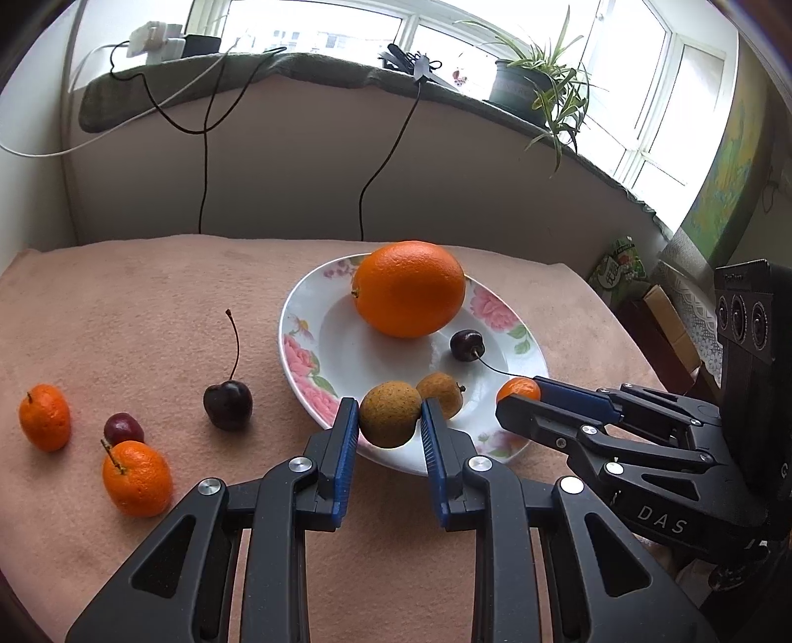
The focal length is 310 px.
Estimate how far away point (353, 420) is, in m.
0.105
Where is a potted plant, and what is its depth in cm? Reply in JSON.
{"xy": [545, 92], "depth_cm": 31.3}
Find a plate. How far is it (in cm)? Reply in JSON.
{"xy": [334, 355], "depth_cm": 18.4}
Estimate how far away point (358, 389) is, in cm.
17.7
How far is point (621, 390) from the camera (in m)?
0.144
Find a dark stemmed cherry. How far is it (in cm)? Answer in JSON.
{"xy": [229, 400], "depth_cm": 13.3}
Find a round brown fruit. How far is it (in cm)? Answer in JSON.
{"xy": [391, 405], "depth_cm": 11.2}
